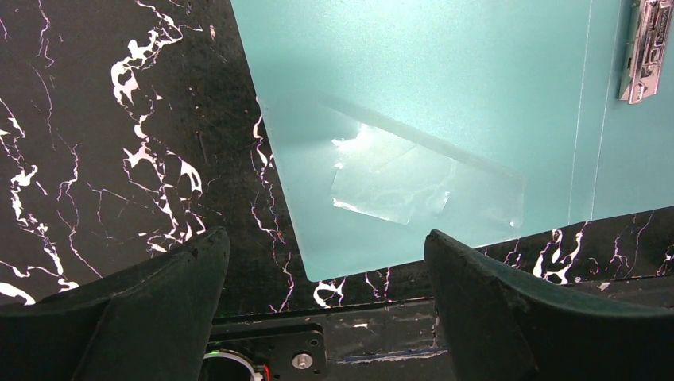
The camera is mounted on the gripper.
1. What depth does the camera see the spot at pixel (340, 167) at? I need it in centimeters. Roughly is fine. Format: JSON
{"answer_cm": 26}
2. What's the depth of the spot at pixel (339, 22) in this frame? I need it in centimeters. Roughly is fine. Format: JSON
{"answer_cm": 22}
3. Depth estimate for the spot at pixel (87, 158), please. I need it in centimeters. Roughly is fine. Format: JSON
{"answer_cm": 24}
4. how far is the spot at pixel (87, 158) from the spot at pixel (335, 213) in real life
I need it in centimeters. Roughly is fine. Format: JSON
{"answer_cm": 18}
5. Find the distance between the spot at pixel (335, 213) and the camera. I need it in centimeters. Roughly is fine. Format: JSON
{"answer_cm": 28}
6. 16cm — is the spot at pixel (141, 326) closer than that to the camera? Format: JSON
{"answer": true}
